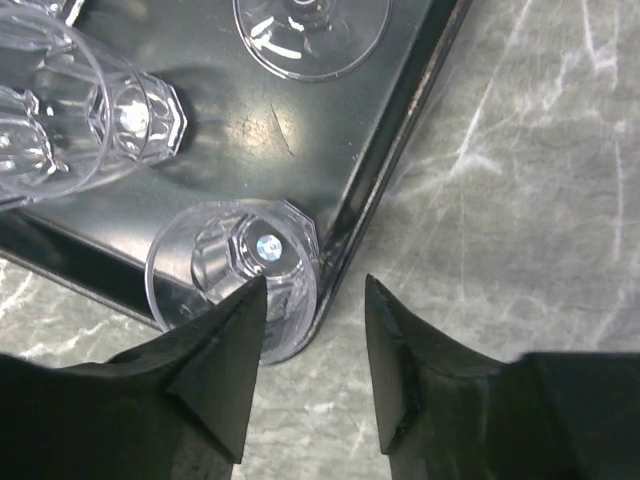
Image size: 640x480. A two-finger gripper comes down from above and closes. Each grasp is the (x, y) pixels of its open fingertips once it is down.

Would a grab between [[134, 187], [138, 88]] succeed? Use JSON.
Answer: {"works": false, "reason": "finger_hits_object"}

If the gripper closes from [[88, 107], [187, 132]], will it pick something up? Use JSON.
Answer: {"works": true}

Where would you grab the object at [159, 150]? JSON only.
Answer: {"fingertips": [[97, 129], [173, 157]]}

